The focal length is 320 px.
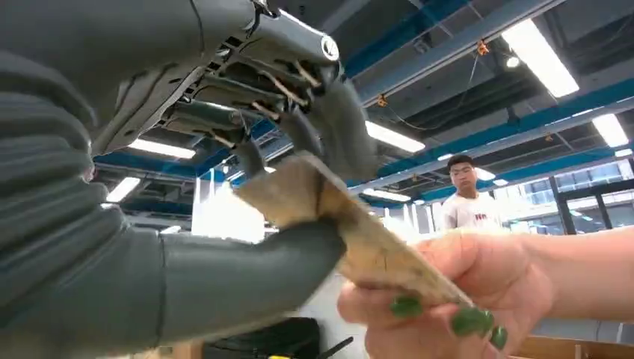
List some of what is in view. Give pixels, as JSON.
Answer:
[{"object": "card", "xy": [359, 238]}]

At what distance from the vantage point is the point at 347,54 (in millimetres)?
2678

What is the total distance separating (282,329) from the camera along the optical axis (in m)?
0.704

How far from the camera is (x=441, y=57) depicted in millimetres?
2294
